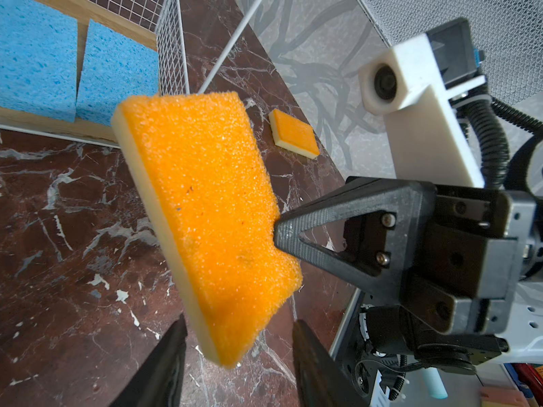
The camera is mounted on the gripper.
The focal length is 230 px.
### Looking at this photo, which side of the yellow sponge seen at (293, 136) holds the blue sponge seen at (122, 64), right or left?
left

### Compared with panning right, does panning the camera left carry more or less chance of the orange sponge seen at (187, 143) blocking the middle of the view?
more

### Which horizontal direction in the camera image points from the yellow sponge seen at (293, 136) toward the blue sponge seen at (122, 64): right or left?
left

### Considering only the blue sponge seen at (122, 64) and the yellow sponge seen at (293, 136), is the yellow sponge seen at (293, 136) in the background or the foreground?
the background

